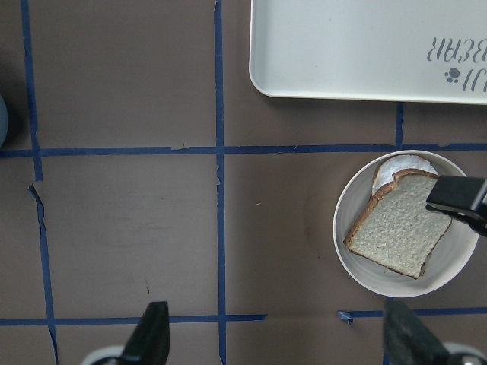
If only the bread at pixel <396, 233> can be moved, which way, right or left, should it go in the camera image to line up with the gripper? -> left
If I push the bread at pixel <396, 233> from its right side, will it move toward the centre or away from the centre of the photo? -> toward the centre
